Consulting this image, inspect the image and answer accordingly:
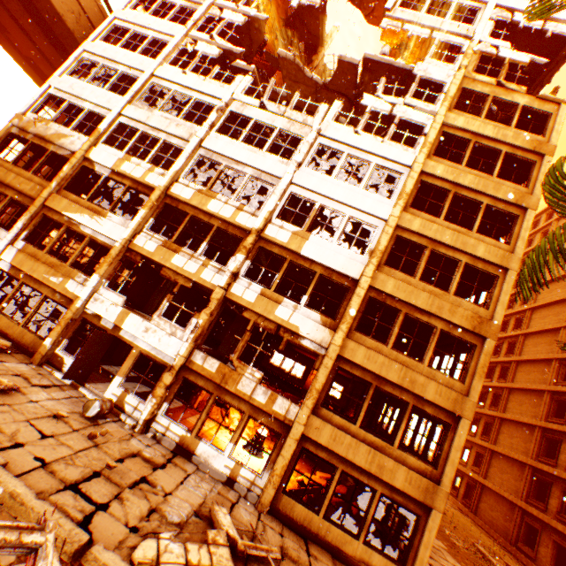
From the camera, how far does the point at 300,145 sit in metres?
13.6

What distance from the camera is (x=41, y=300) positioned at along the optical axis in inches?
473

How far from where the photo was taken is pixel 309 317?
11141 mm

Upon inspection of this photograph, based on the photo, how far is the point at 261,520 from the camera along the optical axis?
28.4 feet

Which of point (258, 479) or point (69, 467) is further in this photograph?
point (258, 479)

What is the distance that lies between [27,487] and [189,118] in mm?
19025

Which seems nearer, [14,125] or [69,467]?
[69,467]

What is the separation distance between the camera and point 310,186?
1278cm

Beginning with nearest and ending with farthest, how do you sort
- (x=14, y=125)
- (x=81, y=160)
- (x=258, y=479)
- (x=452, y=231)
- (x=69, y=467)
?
(x=69, y=467)
(x=258, y=479)
(x=452, y=231)
(x=81, y=160)
(x=14, y=125)

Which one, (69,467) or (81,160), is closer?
(69,467)

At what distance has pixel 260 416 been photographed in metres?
10.2

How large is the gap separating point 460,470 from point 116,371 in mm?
34769

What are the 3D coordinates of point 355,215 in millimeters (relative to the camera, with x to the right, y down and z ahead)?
(3186, -2955, 12359)

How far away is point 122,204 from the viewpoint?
2078cm

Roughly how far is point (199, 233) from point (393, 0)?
17.2 meters

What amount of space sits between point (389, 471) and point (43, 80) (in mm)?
39126

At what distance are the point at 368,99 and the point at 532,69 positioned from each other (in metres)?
9.06

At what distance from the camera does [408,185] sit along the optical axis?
1242 cm

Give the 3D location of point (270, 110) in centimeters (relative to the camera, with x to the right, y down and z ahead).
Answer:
(-65, -878, 1438)

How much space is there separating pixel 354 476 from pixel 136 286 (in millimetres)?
15485

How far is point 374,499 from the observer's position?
925 centimetres

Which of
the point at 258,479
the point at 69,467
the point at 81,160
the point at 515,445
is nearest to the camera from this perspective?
the point at 69,467

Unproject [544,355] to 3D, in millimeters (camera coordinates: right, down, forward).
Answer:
(23605, 6590, 25562)
